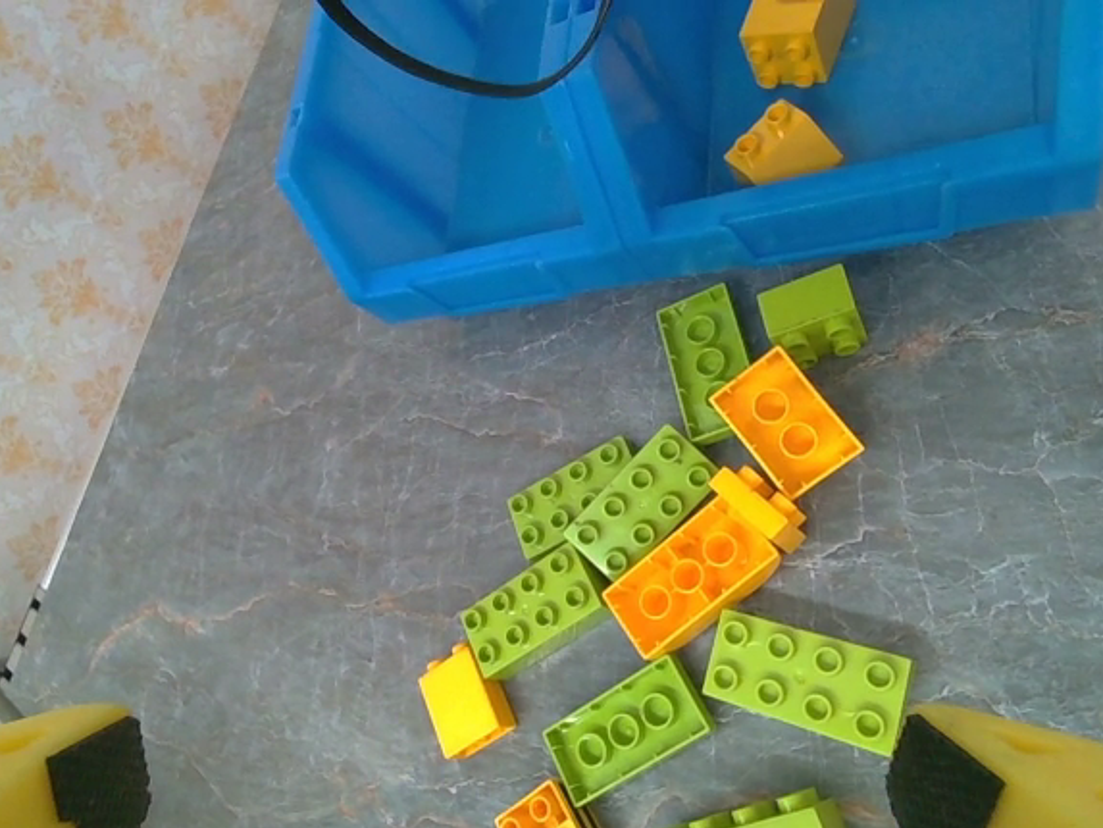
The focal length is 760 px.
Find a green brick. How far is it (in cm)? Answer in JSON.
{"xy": [824, 684], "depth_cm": 25.1}
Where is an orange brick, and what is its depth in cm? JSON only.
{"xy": [718, 559], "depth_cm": 28.0}
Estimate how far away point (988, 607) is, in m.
0.248
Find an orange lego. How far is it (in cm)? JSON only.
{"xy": [772, 409], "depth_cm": 27.4}
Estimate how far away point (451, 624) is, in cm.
36.2
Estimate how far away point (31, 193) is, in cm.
58.3
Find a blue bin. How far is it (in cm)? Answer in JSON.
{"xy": [443, 203], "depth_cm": 42.9}
